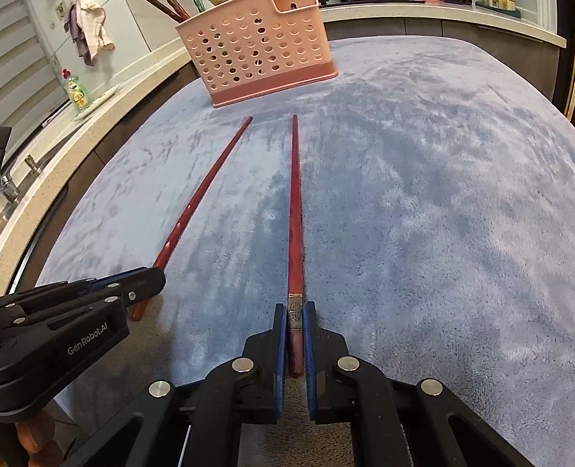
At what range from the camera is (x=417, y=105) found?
0.702 ft

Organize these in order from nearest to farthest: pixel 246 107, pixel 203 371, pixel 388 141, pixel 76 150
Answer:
pixel 203 371, pixel 388 141, pixel 246 107, pixel 76 150

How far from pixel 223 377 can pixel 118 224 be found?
0.800 ft

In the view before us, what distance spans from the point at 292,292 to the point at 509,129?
0.23 metres

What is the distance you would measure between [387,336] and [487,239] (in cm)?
7.9

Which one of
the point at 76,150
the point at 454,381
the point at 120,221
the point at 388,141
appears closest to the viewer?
the point at 454,381

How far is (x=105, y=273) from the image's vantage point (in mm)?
202

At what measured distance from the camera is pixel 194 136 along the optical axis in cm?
30.8

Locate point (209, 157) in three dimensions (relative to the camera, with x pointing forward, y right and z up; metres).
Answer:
(0.259, -0.079, 0.078)

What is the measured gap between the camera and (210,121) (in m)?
0.33

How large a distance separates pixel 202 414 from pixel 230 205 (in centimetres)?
16.2

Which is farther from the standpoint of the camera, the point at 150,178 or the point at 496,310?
the point at 150,178

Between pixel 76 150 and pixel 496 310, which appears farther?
pixel 76 150

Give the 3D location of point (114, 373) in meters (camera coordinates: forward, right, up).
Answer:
(0.136, -0.118, -0.092)

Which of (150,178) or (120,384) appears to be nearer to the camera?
(120,384)

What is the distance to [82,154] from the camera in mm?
387

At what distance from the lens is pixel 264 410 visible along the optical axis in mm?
58

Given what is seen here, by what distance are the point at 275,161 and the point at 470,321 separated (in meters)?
0.18

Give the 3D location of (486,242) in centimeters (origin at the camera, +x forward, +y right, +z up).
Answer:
(11.7, 10.7, -0.4)

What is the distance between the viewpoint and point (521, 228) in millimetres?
113

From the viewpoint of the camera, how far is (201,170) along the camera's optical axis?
246mm

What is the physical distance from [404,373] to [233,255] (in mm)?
119

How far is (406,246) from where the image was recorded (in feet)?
0.44
